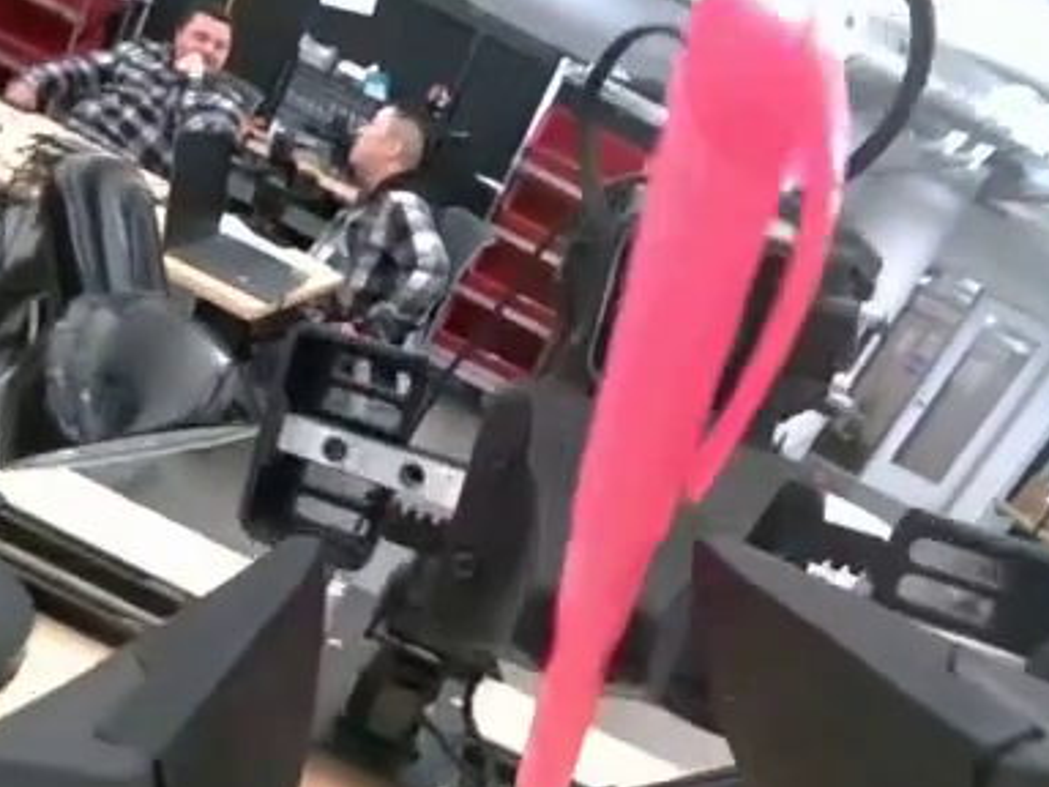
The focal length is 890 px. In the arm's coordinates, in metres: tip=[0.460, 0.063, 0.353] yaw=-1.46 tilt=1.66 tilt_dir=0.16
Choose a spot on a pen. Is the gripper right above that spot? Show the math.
Pen: pixel (676, 364)
Where the gripper would land: (517, 583)
Offset right in the picture ≈ -0.001 m
Offset up in the picture ≈ -0.014 m (measured parallel to the ground, though from here the point appears above the landing spot)
Picture right, in the arm's axes = (cos(yaw), sin(yaw)) = (cos(-1.46), sin(-1.46)) = (0.111, -0.994)
Picture up, in the arm's axes = (-sin(yaw), cos(yaw)) = (0.994, 0.111)
Move = offset right × picture right + offset up × picture up = -0.001 × (0.111, -0.994) + (-0.014) × (0.994, 0.111) = (-0.014, -0.001) m
Target = tip + move = (0.460, 0.063) + (-0.014, -0.001) = (0.446, 0.062) m
Length of the move = √((-0.014)² + (-0.001)²) = 0.014 m
Lined up (within 0.02 m)? 0.014 < 0.02, so yes
